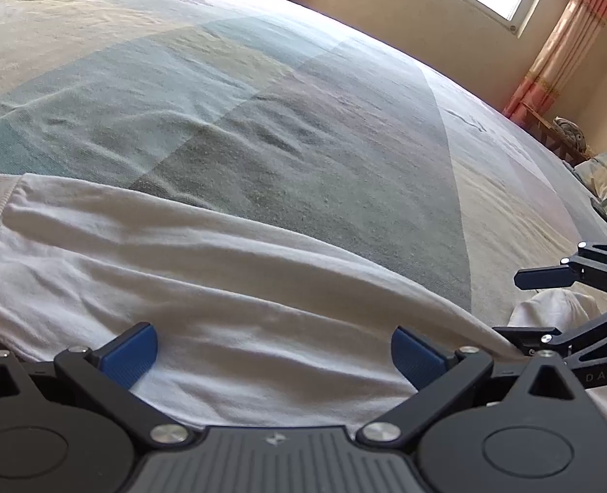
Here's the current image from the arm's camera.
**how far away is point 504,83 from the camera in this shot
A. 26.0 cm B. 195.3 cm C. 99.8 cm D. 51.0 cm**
B.

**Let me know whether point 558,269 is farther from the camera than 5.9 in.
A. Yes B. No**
A.

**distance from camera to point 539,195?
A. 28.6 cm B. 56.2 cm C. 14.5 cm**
B.

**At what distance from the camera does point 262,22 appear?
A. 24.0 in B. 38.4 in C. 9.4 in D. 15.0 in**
A.

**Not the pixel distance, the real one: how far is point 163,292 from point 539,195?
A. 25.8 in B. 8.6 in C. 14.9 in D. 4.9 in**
A.

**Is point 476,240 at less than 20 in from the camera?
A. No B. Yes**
B.

